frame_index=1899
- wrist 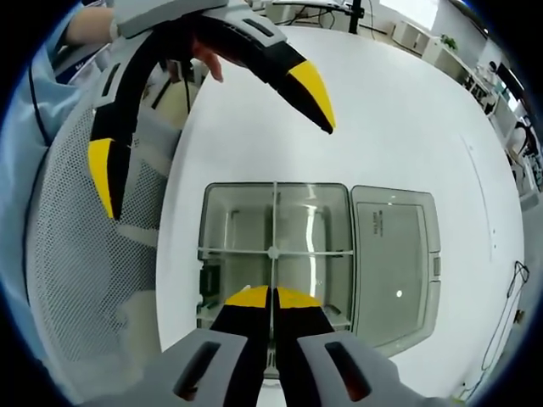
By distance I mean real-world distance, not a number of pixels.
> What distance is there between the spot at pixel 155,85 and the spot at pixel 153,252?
Somewhere around 201.2 centimetres.
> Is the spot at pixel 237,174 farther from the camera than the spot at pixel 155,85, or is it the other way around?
The spot at pixel 155,85, I'd say.
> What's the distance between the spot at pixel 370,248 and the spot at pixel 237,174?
roughly 15.3 centimetres
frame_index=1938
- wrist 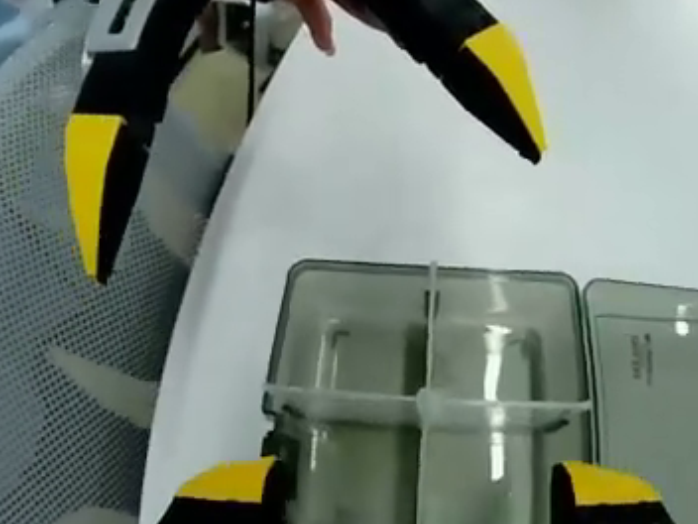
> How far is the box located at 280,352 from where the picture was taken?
Depth: 15.1 centimetres.
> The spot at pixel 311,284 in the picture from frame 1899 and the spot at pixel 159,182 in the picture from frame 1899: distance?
Around 22.3 centimetres, point to point.
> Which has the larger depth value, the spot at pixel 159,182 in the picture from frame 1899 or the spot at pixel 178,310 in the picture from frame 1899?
I think the spot at pixel 159,182 in the picture from frame 1899.
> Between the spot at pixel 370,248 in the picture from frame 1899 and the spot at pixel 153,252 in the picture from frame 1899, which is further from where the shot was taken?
The spot at pixel 153,252 in the picture from frame 1899 is more distant.
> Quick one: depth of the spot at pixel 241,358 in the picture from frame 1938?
About 20.1 centimetres from the camera.
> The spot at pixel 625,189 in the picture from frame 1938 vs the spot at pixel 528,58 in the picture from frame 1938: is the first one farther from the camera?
No
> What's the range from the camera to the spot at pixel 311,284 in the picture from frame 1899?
Somewhere near 15.4 centimetres.
